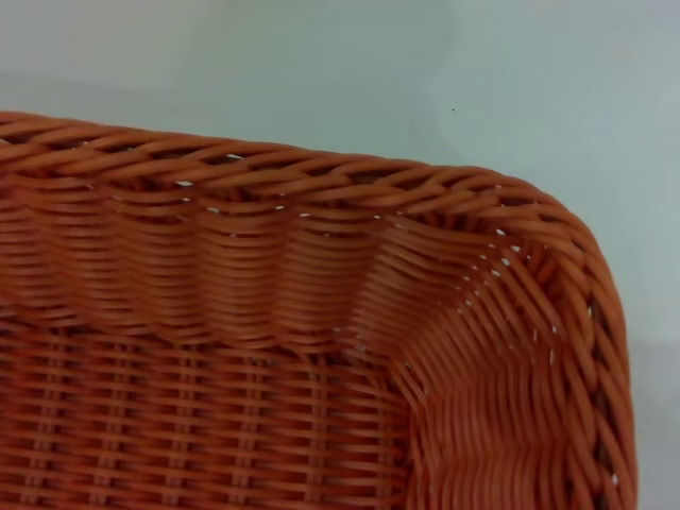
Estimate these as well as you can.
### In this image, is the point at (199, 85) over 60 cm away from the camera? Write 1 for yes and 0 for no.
0

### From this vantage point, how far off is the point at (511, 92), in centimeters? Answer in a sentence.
From where the picture was taken, the point at (511, 92) is about 26.9 cm away.

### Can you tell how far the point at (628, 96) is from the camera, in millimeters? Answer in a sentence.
The point at (628, 96) appears at a camera distance of 276 mm.

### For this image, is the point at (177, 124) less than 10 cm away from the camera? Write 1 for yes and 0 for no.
0

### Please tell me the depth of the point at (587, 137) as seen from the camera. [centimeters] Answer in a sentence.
Seen from the camera, the point at (587, 137) lies at a depth of 26.8 cm.

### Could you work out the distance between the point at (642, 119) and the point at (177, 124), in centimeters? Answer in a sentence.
In the real scene, the point at (642, 119) and the point at (177, 124) are separated by 19.1 cm, point to point.

